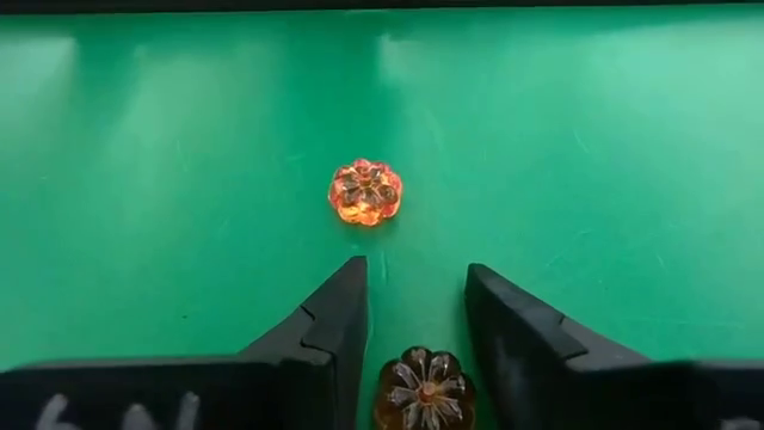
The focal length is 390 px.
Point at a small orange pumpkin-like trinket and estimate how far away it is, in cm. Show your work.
Position in the image: (425, 392)
Edge pixels: (379, 388), (473, 388)
Span in pixels = 473 − 379 = 94 px
True span ≈ 2.2 cm
Depth = focal length × true span / span in pixels = 390 × 2.2 / 94 = 9.1 cm
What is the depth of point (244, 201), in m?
0.126
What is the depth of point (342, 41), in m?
0.152
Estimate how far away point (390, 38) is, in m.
0.145
